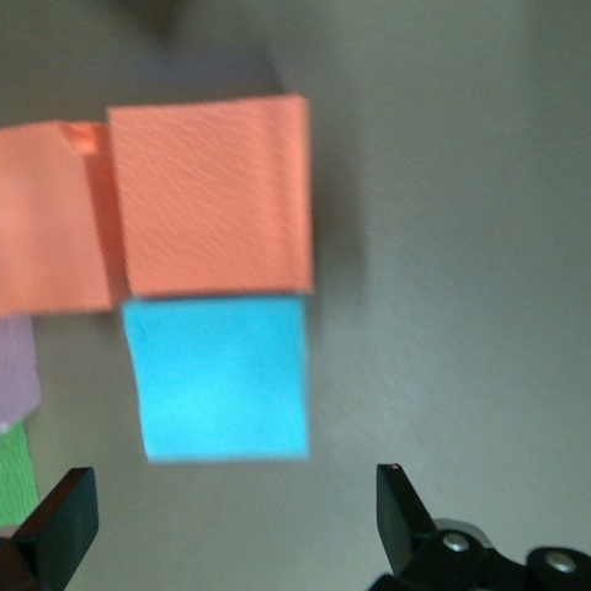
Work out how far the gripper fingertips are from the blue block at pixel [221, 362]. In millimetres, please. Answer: 38 mm
